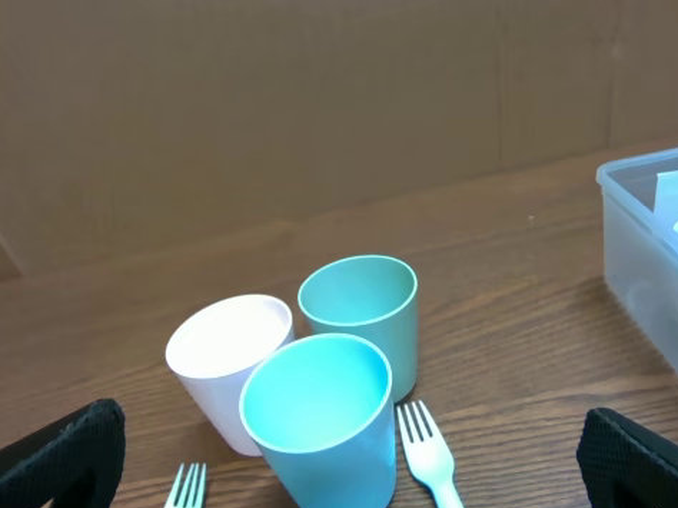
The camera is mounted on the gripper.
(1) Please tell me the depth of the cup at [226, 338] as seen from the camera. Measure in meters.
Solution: Looking through the camera, the cup at [226, 338] is about 0.302 m away.
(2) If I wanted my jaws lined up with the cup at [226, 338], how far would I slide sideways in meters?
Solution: The off-center distance of the cup at [226, 338] from the gripper centerline is 0.084 m left.
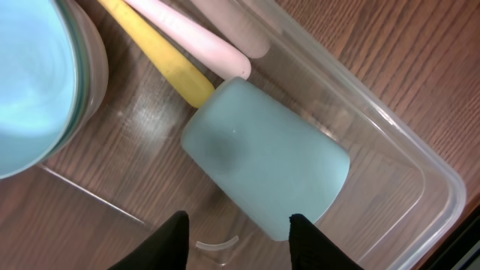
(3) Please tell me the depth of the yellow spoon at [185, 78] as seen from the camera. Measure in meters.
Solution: Looking through the camera, the yellow spoon at [185, 78] is about 0.170 m away.
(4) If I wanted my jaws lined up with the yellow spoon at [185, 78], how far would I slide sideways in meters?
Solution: The off-center distance of the yellow spoon at [185, 78] from the gripper centerline is 0.038 m left.
